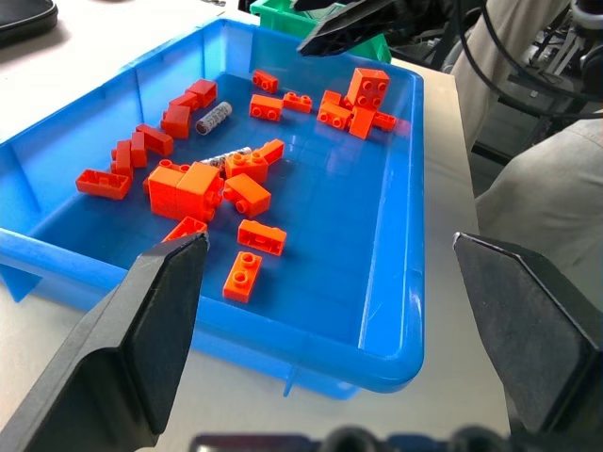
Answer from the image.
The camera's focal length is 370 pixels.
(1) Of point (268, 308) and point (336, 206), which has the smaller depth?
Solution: point (268, 308)
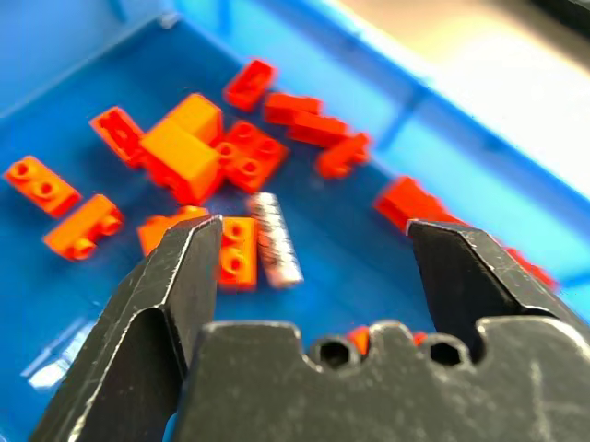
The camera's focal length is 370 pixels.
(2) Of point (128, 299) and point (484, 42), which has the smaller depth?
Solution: point (128, 299)
